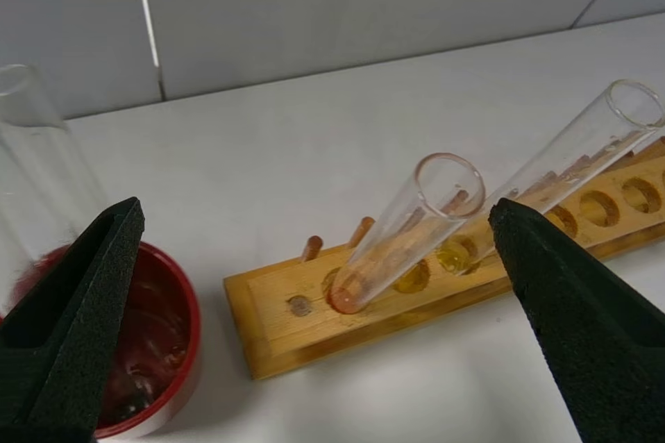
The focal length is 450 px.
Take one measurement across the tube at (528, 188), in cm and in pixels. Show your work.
Actual span: about 10.4 cm
Edge pixels: (438, 259), (654, 91)
Span in the image = sqrt((654 - 438)^2 + (259 - 91)^2) = 274 px
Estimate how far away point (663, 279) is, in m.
0.32
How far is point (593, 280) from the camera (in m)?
0.09
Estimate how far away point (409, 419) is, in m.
0.26
